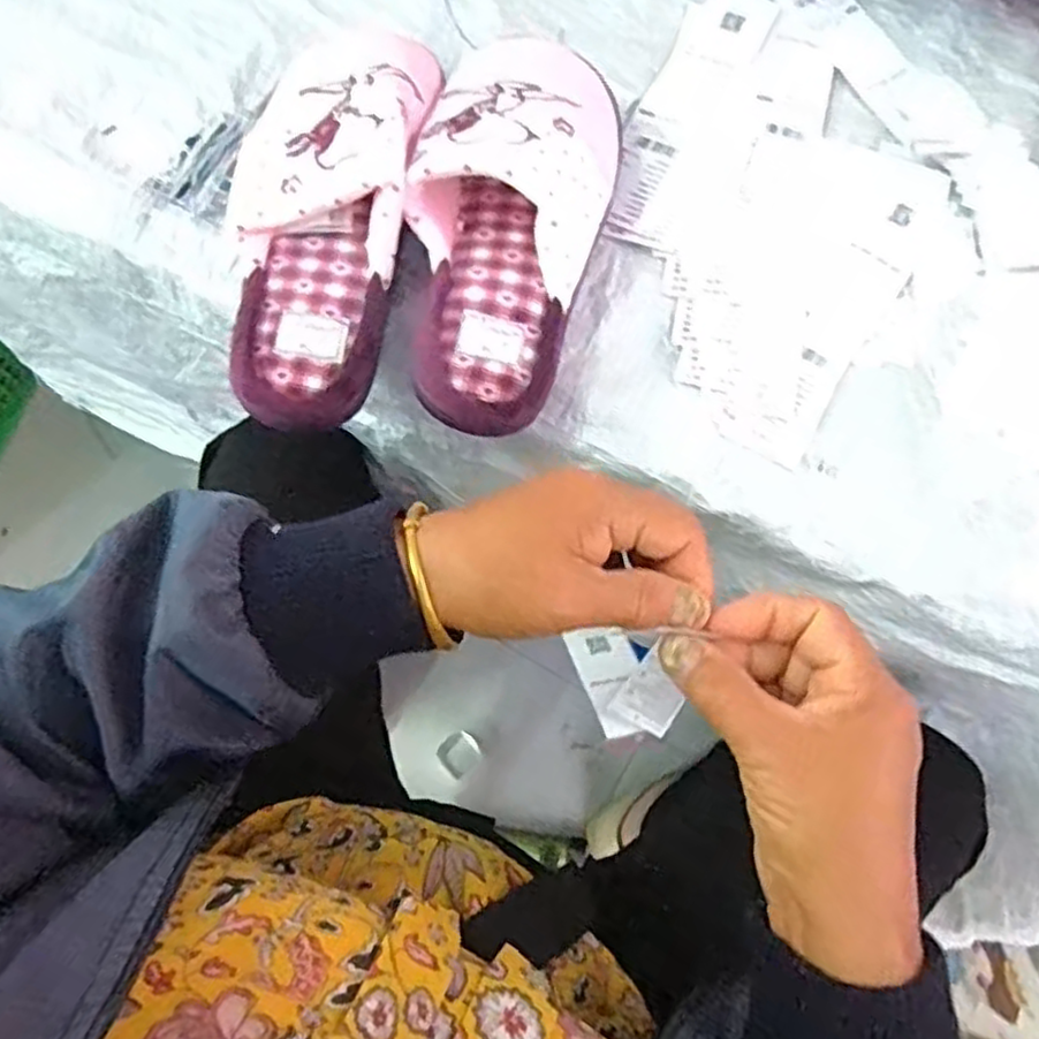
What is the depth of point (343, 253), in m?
0.39
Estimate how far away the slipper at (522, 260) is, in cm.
41.8
